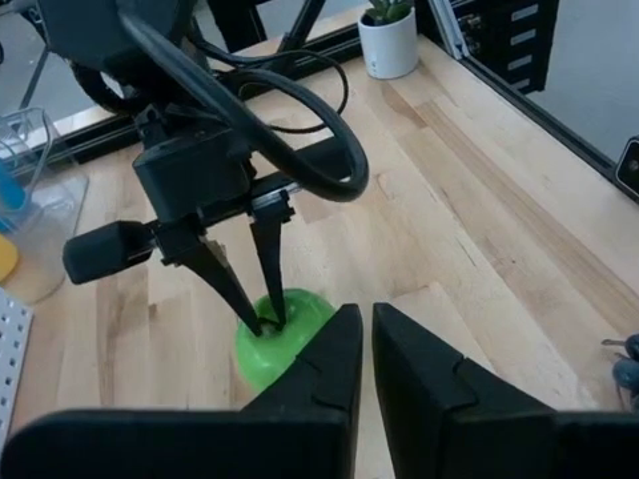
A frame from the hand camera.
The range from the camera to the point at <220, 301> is 40.9 centimetres.
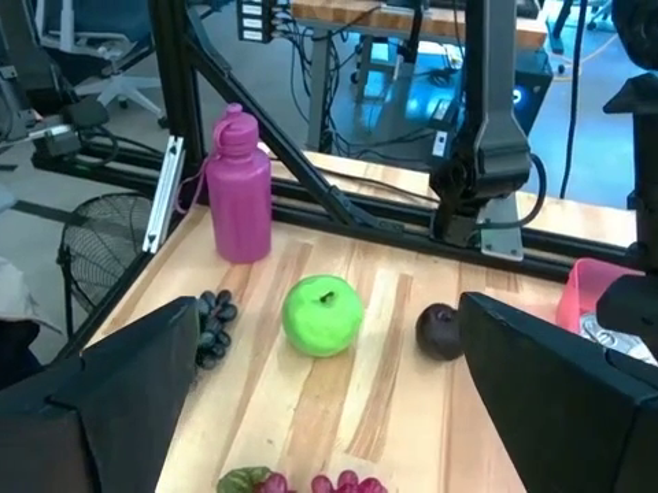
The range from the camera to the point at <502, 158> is 47.9 centimetres.
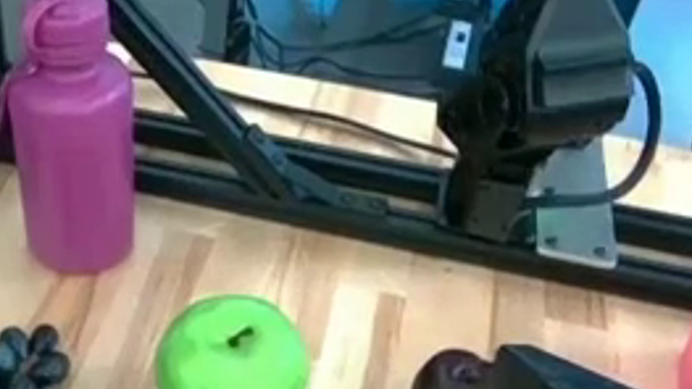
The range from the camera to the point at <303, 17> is 251.0 centimetres.
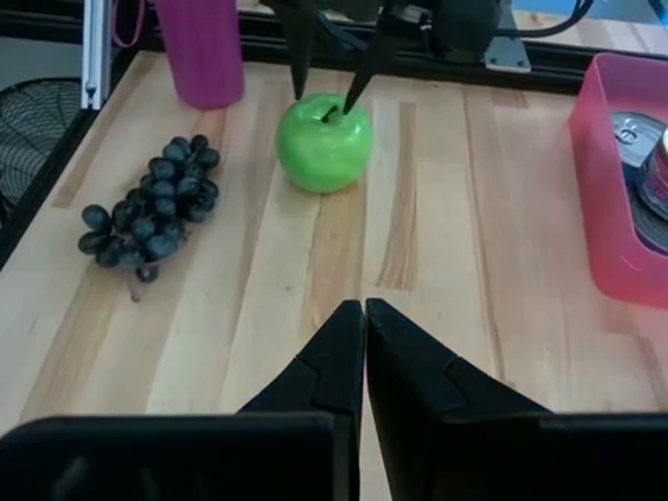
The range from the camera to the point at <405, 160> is 43.5 centimetres.
